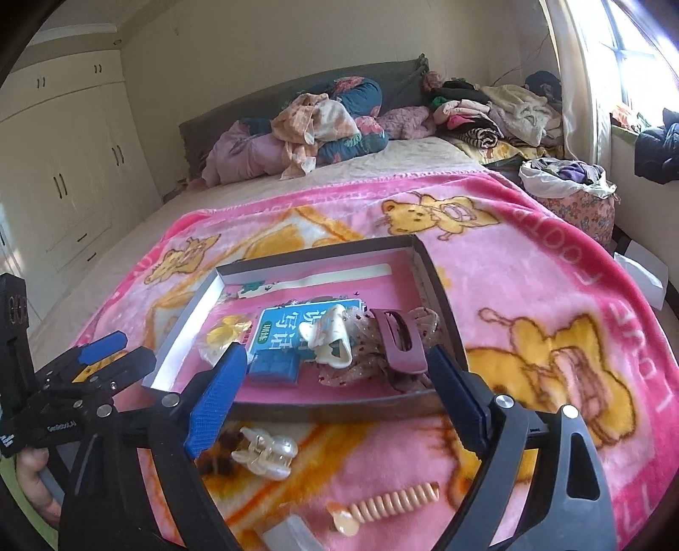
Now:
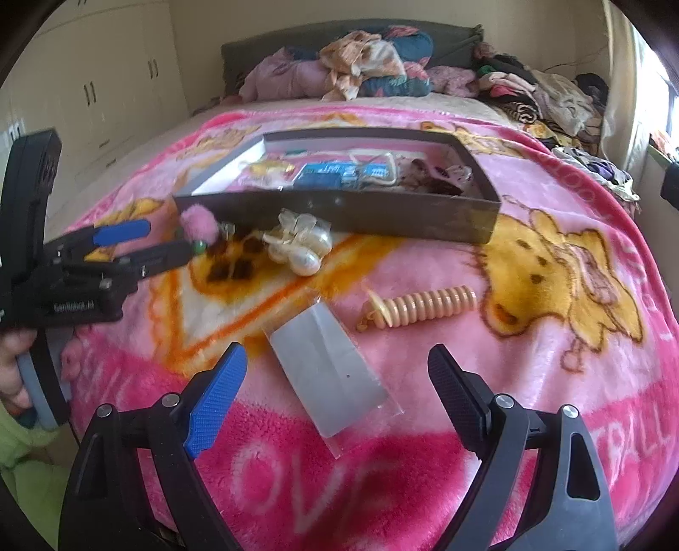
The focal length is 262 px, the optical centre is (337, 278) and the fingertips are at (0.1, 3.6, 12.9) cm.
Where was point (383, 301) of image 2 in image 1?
[349, 509]
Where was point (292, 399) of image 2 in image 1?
out of view
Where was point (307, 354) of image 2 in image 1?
out of view
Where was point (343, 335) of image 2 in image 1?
[316, 546]
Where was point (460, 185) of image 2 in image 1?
[424, 349]
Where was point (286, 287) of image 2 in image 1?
[266, 486]
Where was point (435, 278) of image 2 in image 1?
[400, 473]
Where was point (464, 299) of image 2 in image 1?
[424, 499]
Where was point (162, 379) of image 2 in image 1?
out of view
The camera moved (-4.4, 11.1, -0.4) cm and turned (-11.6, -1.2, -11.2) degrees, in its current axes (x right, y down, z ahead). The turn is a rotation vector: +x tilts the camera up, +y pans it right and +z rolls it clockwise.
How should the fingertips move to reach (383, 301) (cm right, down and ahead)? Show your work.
Same point in image 1: (349, 509)
Lens distortion: too large to triangulate
Estimated depth ≈ 15.4 cm
Right of the camera = (x - centre x) * depth / focal length = (383 - 337) * 15.4 / 262 = 2.7 cm
Down from the camera = (y - centre y) * depth / focal length = (301 - 278) * 15.4 / 262 = 1.4 cm
From the fingertips = (right, down, depth) - fingertips = (2.7, 1.4, 15.4) - (0.1, 3.6, 12.9) = (2.6, -2.2, 2.5) cm
Is that point where the fingertips would close? no
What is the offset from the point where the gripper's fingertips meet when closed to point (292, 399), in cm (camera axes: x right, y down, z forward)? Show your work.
Same point in image 1: out of view, so can't triangulate
Estimated depth ≈ 12.8 cm
Right of the camera ≈ -2.4 cm
Down from the camera ≈ 6.5 cm
From the fingertips = (right, down, depth) - fingertips = (-2.4, 6.5, 12.8) - (0.1, 3.6, 12.9) = (-2.5, 2.9, -0.1) cm
Is that point where the fingertips would close? no
